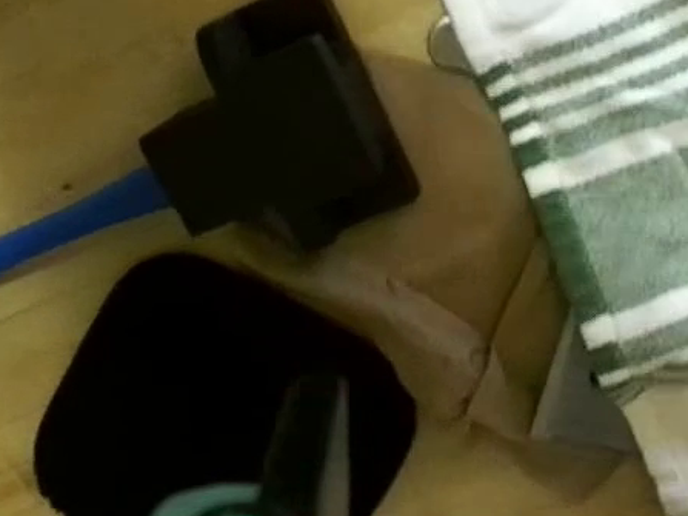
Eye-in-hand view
Let me know whether point x=531, y=412 is farther from the camera than 0.3 m. (yes/no) Yes.
Can you tell if point x=106, y=70 is more than 0.74 m away from the camera? (yes/no) No.
How far into the scene is point x=405, y=5, counting from the camera, in m? Number only. 0.454
From the camera, how far is point x=165, y=154, in m? Number only. 0.453
how far away is point x=165, y=154 from point x=665, y=233
(in m) Number only. 0.202
Can you tell how far point x=665, y=233 is from the camera, in m? Number only. 0.449
Is the gap between the camera and point x=391, y=214 smaller than 0.29 m? (yes/no) No.
